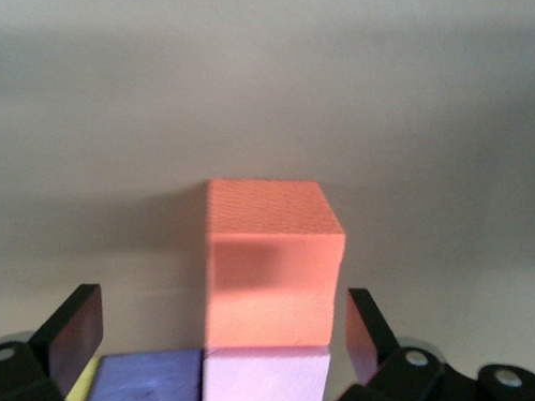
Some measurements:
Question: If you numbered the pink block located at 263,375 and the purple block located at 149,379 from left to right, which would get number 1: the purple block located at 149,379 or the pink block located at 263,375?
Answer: the purple block

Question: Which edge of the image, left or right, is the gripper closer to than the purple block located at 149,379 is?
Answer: right

